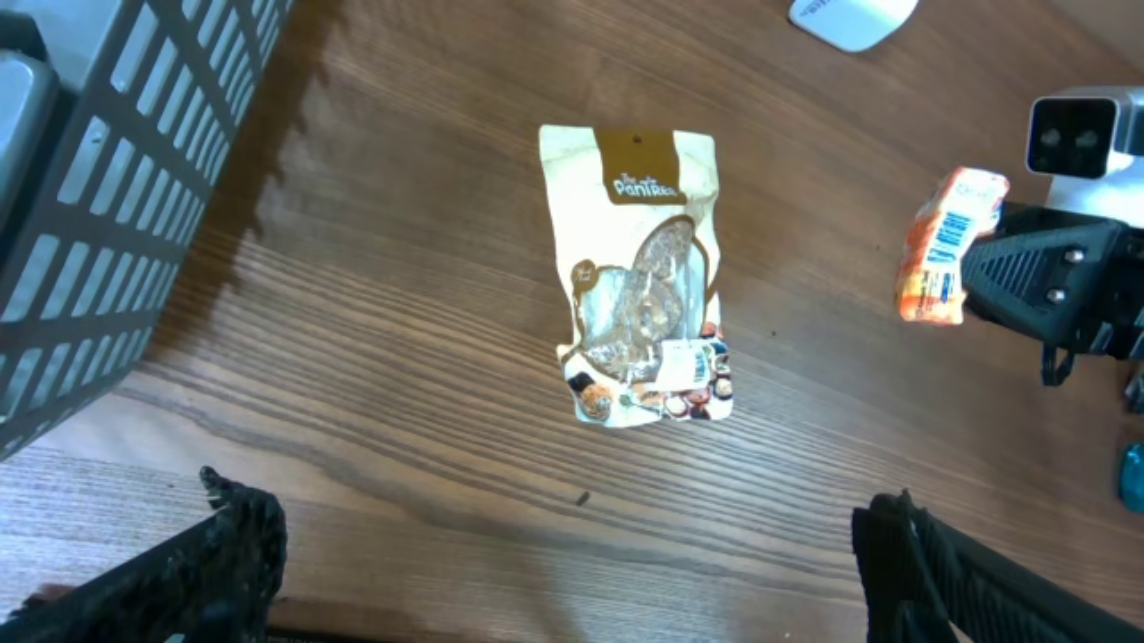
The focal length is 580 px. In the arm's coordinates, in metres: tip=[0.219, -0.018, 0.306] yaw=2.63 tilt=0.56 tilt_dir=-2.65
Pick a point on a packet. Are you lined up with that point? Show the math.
Packet: at (630, 177)
Going straight down, the gripper lands at: (421, 372)
Error right in the image ≈ 0.146 m
Error up in the image ≈ 0.144 m
Image right, in the arm's axes = (cos(yaw), sin(yaw)) = (cos(2.63), sin(2.63)) = (-0.872, 0.490)
Image up, in the arm's axes = (-sin(yaw), cos(yaw)) = (-0.490, -0.872)
Move = error right × image right + error up × image up = 0.146 × (-0.872, 0.490) + 0.144 × (-0.490, -0.872) = (-0.198, -0.054) m
Target = tip + move = (0.219, -0.018) + (-0.198, -0.054) = (0.021, -0.072) m
Length of the move = √((-0.198)² + (-0.054)²) = 0.205 m
Lined up (within 0.02 m)? 0.205 ≥ 0.02, so no
